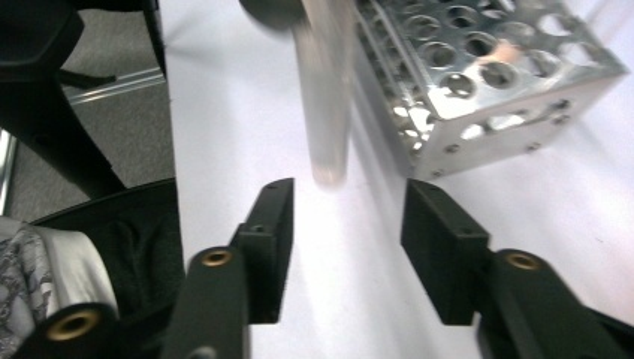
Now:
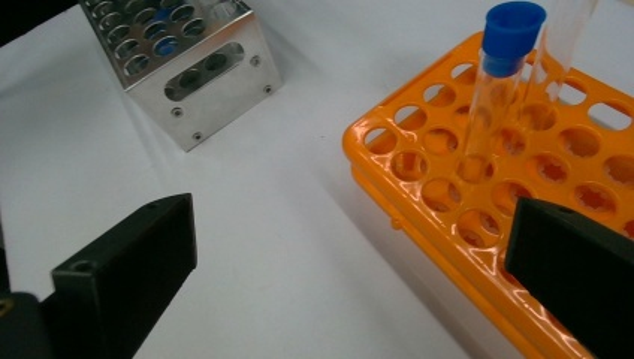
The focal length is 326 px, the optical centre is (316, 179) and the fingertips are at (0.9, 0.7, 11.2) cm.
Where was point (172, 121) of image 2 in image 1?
[437, 155]
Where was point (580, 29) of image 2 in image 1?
out of view
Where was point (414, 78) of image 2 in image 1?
out of view
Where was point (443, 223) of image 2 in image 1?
out of view
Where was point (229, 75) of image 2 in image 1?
[528, 128]
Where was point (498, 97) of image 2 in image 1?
out of view
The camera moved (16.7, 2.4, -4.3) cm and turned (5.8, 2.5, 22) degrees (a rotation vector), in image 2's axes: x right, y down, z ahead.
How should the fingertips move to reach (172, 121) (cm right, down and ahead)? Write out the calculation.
In image 1: (437, 155)
Lens distortion: small
Without the rotation = (437, 155) rotated by (-5.8, -2.5, -22) degrees = (409, 147)
Parallax in x = 409 - 172 = 237 px
Pixels from centre = 409 - 316 = 93 px
Depth = (focal length * move right - pixels from centre * move ahead) / parallax = (326 * 16.7 - 93 * (-4.3)) / 237 = (5444.2 - (-399.9)) / 237 = 5844.1 / 237 = 24.7 cm
Right of the camera = (x - centre x) * depth / focal length = (172 - 316) * 24.7 / 326 = -10.9 cm
Down from the camera = (y - centre y) * depth / focal length = (121 - 179) * 24.7 / 326 = -4.4 cm
Offset = (right, down, depth) - fingertips = (-10.9, -4.4, 24.7) - (0.9, 0.7, 11.2) = (-11.8, -5.1, 13.5) cm
Would the fingertips close on that exact spot? no
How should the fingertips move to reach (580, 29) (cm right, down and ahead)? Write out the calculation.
In image 1: out of view, so can't triangulate
Depth ≈ 13.0 cm
Right of the camera = (x - centre x) * depth / focal length = (580 - 316) * 13.0 / 326 = 10.5 cm
Down from the camera = (y - centre y) * depth / focal length = (29 - 179) * 13.0 / 326 = -6.0 cm
Offset = (right, down, depth) - fingertips = (10.5, -6.0, 13.0) - (0.9, 0.7, 11.2) = (9.6, -6.7, 1.8) cm
Would the fingertips close on that exact spot? no
